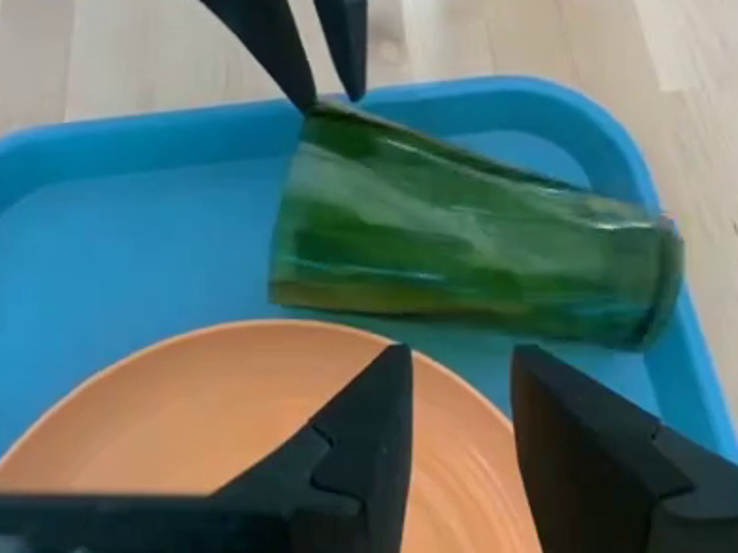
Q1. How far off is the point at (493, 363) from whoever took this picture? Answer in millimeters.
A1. It's about 288 mm away.

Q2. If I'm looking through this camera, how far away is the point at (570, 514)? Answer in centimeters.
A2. Close to 7.7 cm.

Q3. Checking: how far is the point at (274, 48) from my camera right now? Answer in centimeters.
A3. Estimated at 24.0 cm.

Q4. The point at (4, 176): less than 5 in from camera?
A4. no

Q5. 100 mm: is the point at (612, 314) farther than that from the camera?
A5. yes

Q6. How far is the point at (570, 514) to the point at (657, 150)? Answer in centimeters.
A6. Roughly 30.3 cm.

